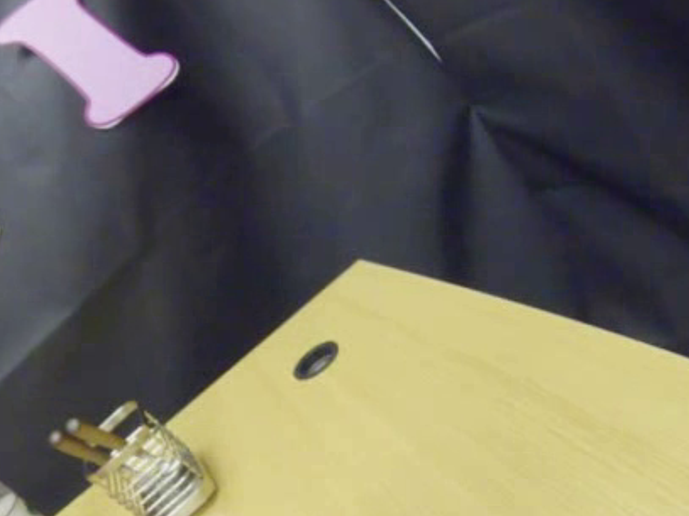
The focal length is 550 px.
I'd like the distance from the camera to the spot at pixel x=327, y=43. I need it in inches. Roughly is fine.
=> 33 in
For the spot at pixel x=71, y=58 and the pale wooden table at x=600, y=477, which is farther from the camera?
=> the spot at pixel x=71, y=58
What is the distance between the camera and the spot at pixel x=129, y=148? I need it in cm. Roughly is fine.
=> 76 cm
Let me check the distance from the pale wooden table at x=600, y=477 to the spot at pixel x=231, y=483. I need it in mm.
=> 330 mm
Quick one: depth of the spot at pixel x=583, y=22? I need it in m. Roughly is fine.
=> 0.61 m
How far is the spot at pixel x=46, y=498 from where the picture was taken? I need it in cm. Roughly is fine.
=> 68 cm
